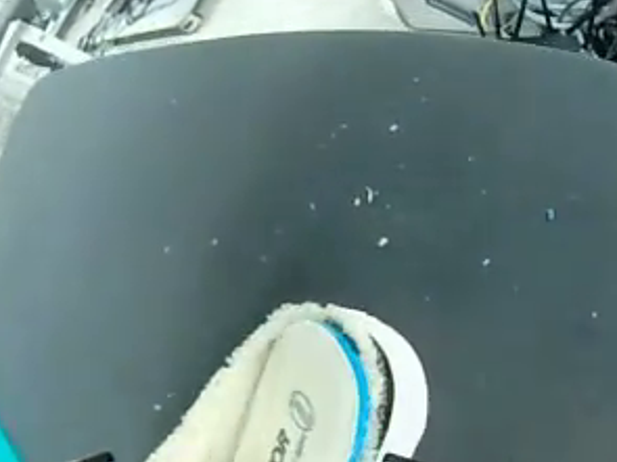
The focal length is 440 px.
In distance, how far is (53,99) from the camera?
0.462 metres

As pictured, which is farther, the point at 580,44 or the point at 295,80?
the point at 580,44

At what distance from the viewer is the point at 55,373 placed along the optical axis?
12.09 inches

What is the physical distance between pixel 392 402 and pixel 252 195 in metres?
0.149

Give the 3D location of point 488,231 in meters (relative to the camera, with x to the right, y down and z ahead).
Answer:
(0.078, -0.002, 0.181)

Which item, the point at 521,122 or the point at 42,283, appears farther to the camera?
the point at 42,283

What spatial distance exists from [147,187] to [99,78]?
0.190 metres

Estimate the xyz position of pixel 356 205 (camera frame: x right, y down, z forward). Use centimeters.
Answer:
(2.3, -1.2, 21.5)

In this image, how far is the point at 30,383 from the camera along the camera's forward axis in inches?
12.86

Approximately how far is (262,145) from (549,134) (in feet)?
0.515

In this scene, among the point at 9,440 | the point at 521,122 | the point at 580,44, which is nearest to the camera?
the point at 521,122

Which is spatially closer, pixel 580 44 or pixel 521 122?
pixel 521 122

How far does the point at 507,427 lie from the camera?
0.153m

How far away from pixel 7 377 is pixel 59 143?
0.253 meters

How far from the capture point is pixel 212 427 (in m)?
0.148

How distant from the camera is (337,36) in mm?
254

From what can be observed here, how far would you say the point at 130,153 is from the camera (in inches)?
12.87

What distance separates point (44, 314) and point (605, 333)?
15.85 inches

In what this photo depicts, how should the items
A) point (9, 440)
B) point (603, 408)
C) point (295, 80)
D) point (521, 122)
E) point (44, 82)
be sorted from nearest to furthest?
1. point (603, 408)
2. point (521, 122)
3. point (295, 80)
4. point (9, 440)
5. point (44, 82)

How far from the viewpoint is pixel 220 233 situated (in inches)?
10.00

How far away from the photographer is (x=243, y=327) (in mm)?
227

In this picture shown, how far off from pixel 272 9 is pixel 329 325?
1513 mm

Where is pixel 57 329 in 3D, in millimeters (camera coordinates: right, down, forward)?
(-209, 77, 319)
